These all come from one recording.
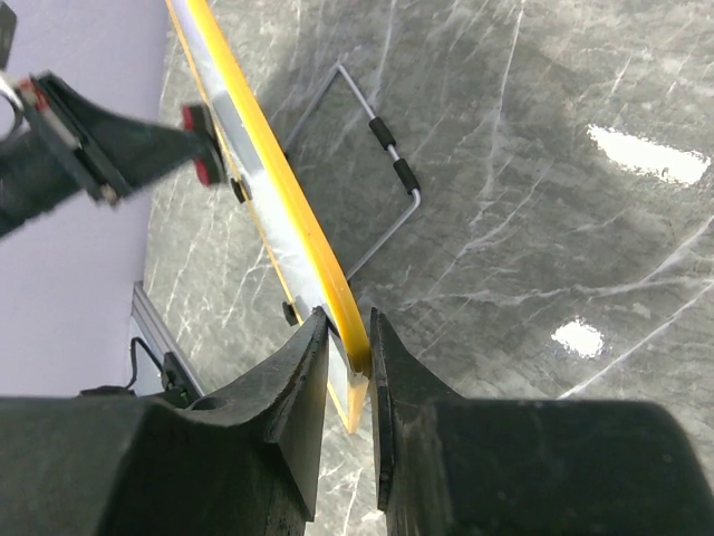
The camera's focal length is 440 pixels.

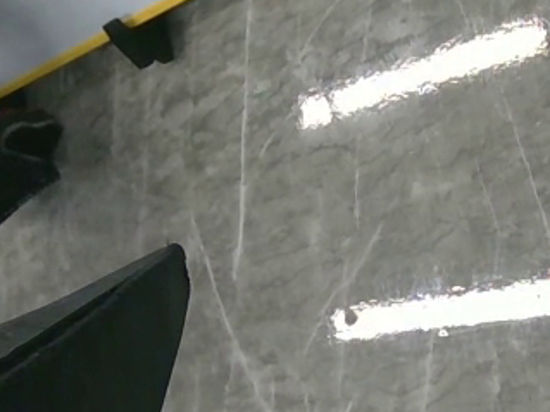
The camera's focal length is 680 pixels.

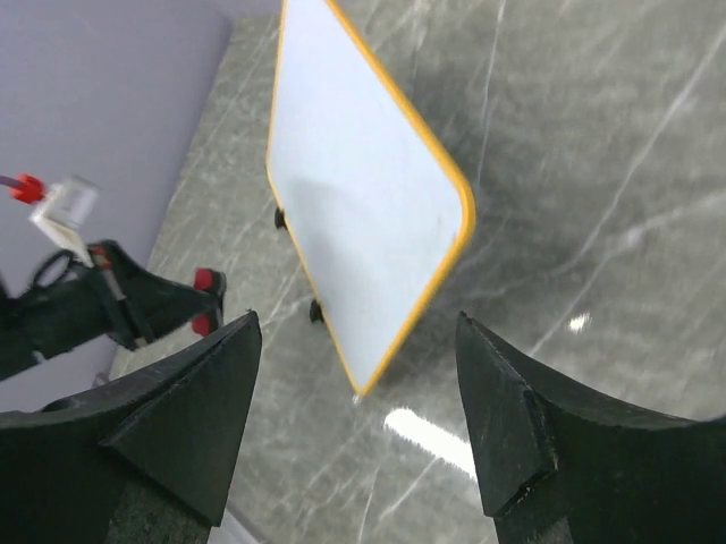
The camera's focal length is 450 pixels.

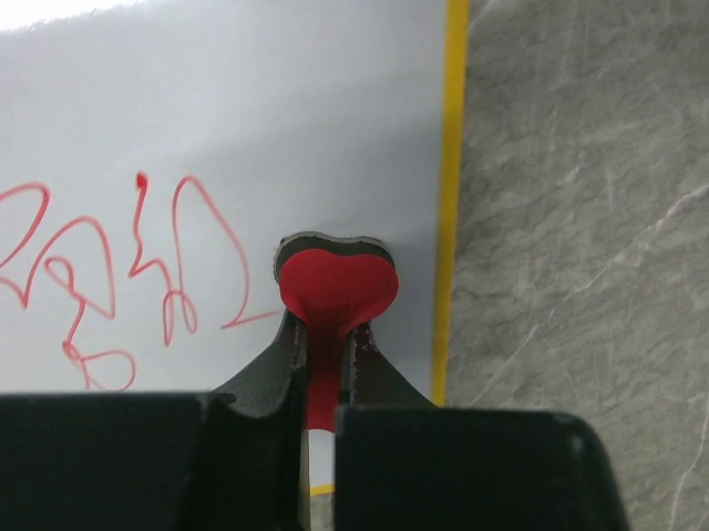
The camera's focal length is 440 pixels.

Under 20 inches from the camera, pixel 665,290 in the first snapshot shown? Yes.
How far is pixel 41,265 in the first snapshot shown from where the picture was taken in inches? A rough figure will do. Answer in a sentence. The depth of pixel 41,265 in the first snapshot shown is 28 inches.
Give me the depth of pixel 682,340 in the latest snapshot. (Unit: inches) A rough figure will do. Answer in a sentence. The z-distance from the camera to pixel 682,340 in the latest snapshot is 12 inches.
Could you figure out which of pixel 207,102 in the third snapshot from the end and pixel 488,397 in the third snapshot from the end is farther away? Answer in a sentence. In terms of distance to the camera, between pixel 207,102 in the third snapshot from the end and pixel 488,397 in the third snapshot from the end the larger belongs to pixel 207,102 in the third snapshot from the end.
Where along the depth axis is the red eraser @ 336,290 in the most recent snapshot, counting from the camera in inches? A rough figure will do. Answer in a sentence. The red eraser @ 336,290 in the most recent snapshot sits 5 inches from the camera.
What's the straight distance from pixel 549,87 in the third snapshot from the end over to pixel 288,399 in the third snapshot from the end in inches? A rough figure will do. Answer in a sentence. The distance separating pixel 549,87 in the third snapshot from the end and pixel 288,399 in the third snapshot from the end is roughly 9 inches.
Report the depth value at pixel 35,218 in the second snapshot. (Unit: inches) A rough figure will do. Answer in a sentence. The camera sees pixel 35,218 in the second snapshot at a depth of 20 inches.
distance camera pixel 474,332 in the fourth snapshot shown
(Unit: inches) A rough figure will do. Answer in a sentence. The z-distance from the camera to pixel 474,332 in the fourth snapshot shown is 11 inches.
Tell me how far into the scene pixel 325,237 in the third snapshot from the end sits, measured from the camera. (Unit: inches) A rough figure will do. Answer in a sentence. The photo places pixel 325,237 in the third snapshot from the end at a depth of 14 inches.
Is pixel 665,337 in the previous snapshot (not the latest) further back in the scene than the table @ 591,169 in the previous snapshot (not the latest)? No.
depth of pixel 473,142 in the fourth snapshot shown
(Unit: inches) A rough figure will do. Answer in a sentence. The depth of pixel 473,142 in the fourth snapshot shown is 11 inches.
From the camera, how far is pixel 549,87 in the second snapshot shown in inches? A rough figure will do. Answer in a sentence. Pixel 549,87 in the second snapshot shown sits 11 inches from the camera.
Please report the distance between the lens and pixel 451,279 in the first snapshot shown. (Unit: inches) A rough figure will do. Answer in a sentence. The scene depth at pixel 451,279 in the first snapshot shown is 12 inches.
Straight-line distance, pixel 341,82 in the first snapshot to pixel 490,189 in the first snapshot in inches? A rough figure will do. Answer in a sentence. A string stretched from pixel 341,82 in the first snapshot to pixel 490,189 in the first snapshot would measure 7 inches.
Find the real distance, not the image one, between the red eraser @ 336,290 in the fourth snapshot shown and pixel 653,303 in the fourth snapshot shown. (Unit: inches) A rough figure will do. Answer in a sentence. In the real scene, the red eraser @ 336,290 in the fourth snapshot shown and pixel 653,303 in the fourth snapshot shown are separated by 11 inches, point to point.
